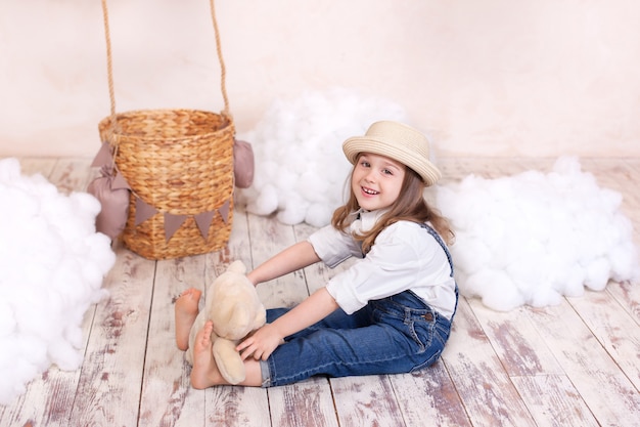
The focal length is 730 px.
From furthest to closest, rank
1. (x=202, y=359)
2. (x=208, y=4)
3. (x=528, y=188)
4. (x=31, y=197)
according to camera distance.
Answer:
(x=208, y=4), (x=528, y=188), (x=31, y=197), (x=202, y=359)

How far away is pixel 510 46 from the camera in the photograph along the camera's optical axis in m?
2.97

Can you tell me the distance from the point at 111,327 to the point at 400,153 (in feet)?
2.64

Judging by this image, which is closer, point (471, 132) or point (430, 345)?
point (430, 345)

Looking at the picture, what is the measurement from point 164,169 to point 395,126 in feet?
2.31

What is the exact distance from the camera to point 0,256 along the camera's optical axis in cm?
159

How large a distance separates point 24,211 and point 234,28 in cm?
134

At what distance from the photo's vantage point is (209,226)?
83.2 inches

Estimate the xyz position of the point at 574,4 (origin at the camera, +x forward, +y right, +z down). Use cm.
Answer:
(295, 102, -84)

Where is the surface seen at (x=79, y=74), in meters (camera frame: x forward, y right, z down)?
(2.79, -0.92, -0.53)

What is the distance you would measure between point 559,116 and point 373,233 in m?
1.81

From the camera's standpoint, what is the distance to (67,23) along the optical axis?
272cm

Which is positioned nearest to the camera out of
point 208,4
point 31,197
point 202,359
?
point 202,359

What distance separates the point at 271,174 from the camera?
2439mm

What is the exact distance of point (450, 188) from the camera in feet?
6.97

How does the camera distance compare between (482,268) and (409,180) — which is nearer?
(409,180)

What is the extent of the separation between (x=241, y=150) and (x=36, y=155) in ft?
3.71

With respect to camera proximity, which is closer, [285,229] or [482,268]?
[482,268]

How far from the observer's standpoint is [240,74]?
9.42ft

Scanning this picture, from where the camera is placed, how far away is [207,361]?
149 cm

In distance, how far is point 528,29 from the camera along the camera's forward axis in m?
2.95

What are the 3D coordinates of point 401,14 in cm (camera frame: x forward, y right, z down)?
(286, 32, -77)

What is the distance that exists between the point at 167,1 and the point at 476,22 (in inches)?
47.5
